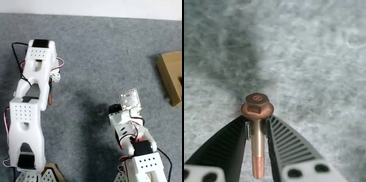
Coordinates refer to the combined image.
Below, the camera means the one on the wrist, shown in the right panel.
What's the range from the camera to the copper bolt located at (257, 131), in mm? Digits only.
112
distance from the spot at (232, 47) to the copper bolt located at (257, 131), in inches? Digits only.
2.3
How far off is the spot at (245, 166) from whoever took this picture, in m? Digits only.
0.191
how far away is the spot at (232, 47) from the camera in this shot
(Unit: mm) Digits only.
111
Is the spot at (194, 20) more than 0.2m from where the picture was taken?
No.
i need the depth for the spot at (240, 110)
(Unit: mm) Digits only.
144
